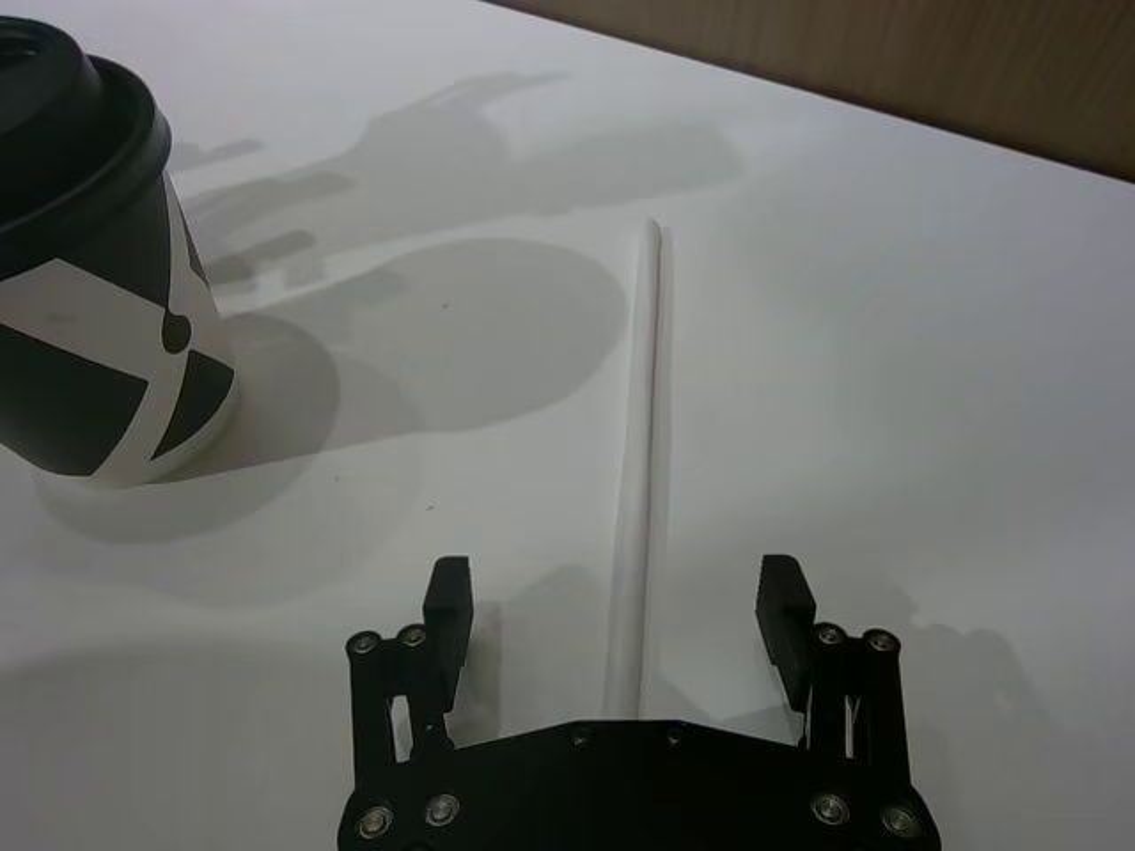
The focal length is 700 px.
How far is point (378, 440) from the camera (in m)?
0.22
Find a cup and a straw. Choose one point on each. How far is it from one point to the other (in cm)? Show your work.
Cup: at (89, 266), depth ≈ 14.9 cm
Straw: at (639, 445), depth ≈ 22.3 cm
Gap across the image ≈ 13.2 cm
Depth gap = 22.3 - 14.9 = 7.4 cm
Straight-line distance = √(gap across the image² + depth gap²) = √(13.2² + 7.4²) = 15.1 cm
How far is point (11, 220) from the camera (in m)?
0.13
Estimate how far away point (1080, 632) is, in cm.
18.8
